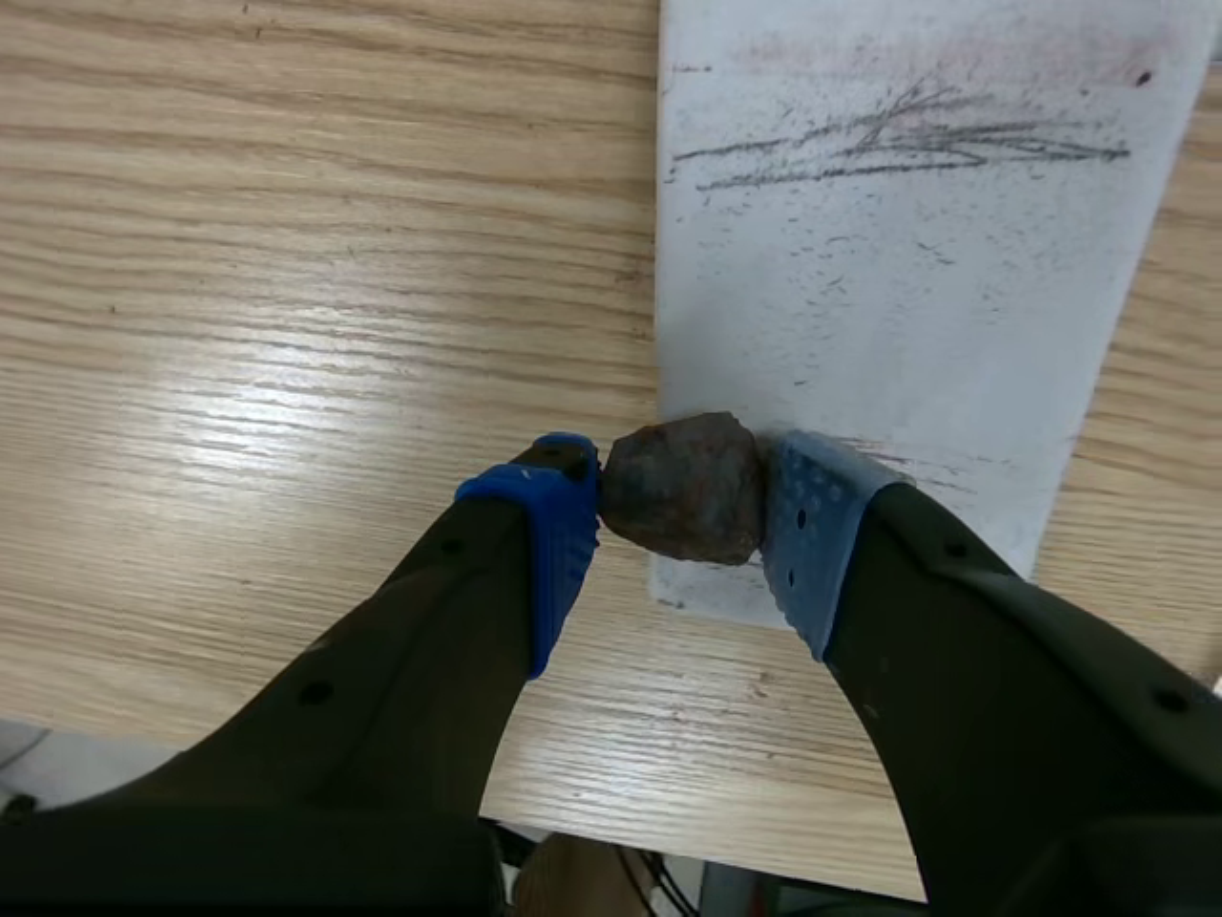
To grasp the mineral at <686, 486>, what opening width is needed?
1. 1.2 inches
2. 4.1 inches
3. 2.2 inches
1
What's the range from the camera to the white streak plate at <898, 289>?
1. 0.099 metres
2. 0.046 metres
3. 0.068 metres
1
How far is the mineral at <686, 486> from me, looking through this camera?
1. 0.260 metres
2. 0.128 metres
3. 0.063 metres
2
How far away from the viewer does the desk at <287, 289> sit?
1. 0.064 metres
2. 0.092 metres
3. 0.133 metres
3
